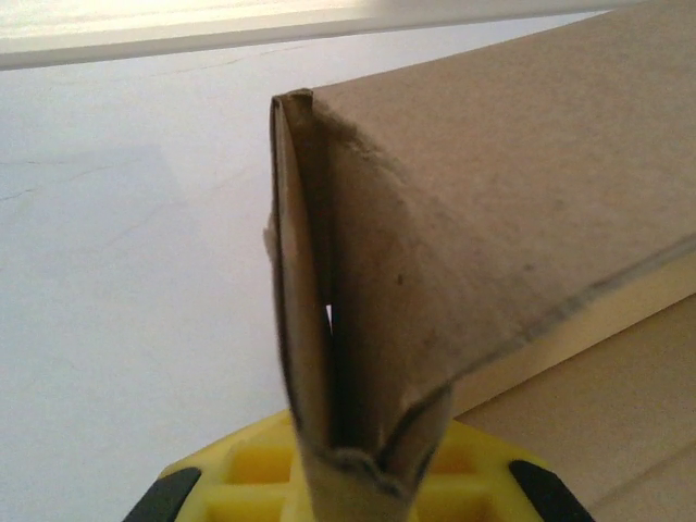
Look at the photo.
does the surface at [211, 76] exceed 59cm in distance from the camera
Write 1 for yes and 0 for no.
0
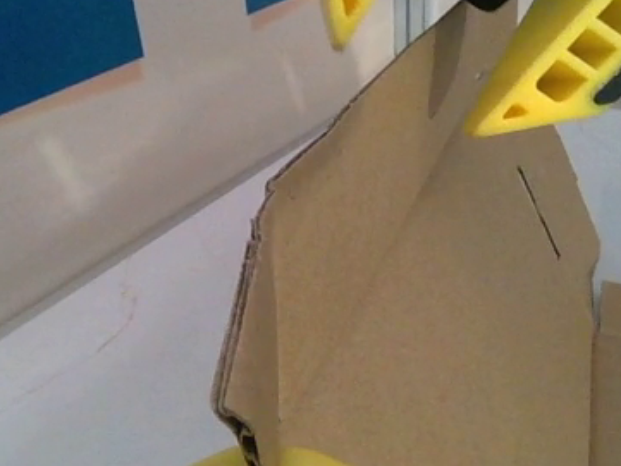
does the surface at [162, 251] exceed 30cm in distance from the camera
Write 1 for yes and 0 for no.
1
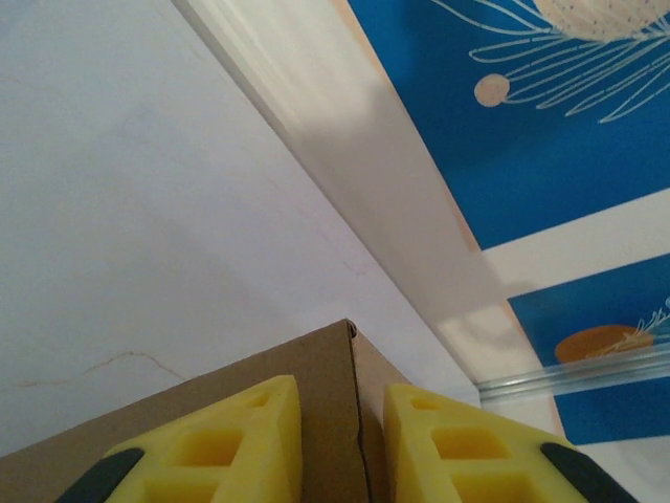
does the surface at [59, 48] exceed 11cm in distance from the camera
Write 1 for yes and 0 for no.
1
